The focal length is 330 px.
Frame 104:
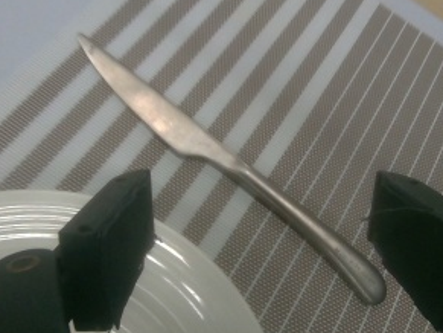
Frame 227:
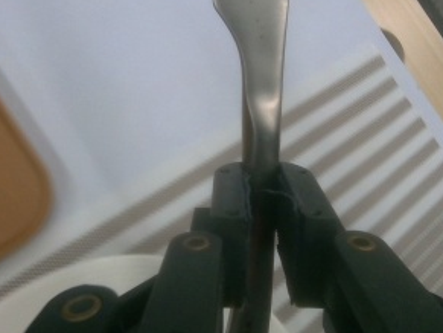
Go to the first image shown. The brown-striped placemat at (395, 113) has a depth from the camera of 22.6 cm.
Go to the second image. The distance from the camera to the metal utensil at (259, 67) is 9.1 cm.
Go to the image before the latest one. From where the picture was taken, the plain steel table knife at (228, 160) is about 19.7 cm away.
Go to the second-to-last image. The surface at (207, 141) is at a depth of 19.7 cm.
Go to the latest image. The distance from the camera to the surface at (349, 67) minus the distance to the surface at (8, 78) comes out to 7.5 cm.
